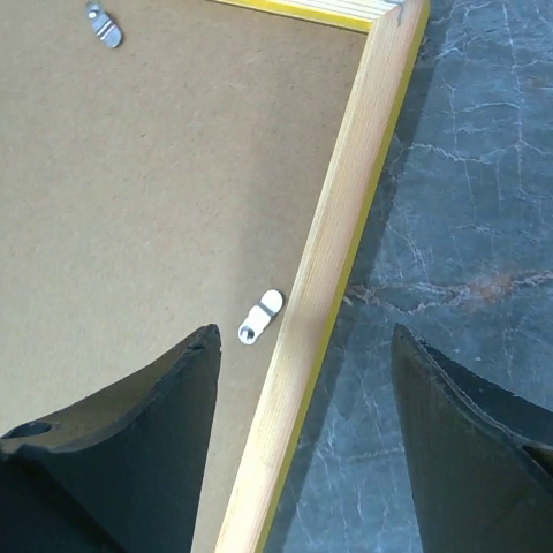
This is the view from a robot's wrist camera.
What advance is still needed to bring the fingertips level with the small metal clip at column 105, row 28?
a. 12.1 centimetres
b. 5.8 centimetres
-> a. 12.1 centimetres
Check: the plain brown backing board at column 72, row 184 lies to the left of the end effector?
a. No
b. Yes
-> b. Yes
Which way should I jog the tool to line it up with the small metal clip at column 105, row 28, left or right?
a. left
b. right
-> a. left
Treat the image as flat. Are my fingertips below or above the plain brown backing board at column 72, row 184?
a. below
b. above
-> a. below
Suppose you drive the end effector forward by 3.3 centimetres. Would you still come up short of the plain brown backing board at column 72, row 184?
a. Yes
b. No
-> a. Yes
